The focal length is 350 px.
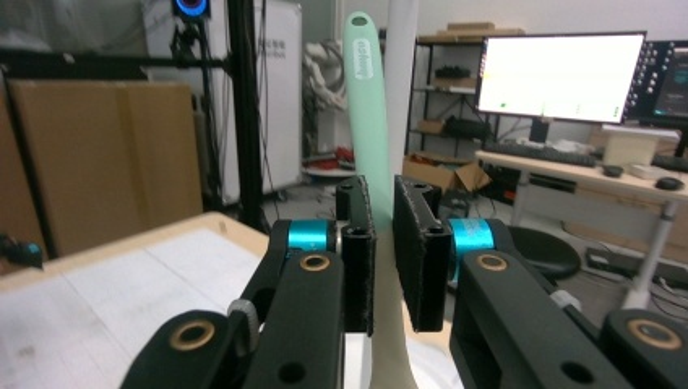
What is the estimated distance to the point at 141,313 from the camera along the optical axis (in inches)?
19.88

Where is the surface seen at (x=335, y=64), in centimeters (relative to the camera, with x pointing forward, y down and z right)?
(305.4, -112.6, -7.5)

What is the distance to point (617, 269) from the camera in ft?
6.185

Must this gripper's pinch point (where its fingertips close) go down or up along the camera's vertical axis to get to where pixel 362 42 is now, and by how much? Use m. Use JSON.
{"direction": "up", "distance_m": 0.064}

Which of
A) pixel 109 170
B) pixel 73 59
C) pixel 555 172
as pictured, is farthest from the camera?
pixel 109 170

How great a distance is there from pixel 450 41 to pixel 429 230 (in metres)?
3.259

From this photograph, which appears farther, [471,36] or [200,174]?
[471,36]

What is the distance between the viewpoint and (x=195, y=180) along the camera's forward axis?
212.2cm

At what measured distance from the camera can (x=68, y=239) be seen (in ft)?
5.481

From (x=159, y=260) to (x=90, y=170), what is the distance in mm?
1372

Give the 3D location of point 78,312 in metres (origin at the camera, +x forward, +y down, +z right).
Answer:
(0.503, 0.170, -0.381)

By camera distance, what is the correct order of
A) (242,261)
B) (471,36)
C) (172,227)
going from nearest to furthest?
1. (242,261)
2. (172,227)
3. (471,36)

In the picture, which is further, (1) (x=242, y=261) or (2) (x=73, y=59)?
(2) (x=73, y=59)

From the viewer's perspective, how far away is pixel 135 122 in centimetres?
178.8

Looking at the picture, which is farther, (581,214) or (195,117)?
(195,117)

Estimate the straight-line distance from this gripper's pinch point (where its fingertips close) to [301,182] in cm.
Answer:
294.6

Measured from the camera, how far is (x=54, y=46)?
229.7 centimetres

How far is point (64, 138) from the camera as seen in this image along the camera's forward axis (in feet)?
5.152

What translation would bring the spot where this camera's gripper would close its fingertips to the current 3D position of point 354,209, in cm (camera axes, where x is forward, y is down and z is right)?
(-2.7, -0.3, -0.6)

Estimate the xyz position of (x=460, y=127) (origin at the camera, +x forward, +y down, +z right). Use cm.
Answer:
(308.5, -58.4, 101.8)

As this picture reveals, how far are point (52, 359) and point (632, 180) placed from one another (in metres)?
1.589

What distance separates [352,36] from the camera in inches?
5.41

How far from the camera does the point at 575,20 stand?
94.22 inches

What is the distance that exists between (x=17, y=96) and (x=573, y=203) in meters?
2.542

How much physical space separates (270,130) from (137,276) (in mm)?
2056

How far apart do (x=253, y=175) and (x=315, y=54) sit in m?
1.798

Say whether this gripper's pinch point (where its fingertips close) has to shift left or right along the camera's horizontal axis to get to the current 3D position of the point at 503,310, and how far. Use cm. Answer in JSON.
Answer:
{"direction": "right", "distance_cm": 1.7}
